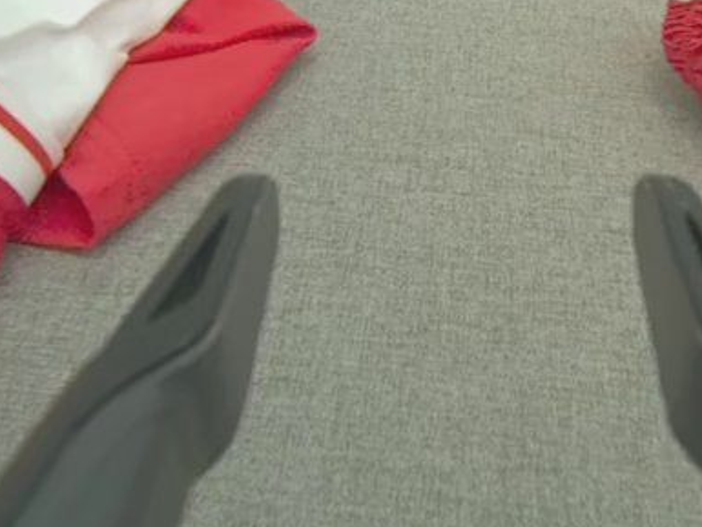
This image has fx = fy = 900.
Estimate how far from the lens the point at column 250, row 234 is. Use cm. 9.5
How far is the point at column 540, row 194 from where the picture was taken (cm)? 24.2
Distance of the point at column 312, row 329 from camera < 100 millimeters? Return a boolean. False
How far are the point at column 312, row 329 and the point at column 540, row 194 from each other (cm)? 7.5
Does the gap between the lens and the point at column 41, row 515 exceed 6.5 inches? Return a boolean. False
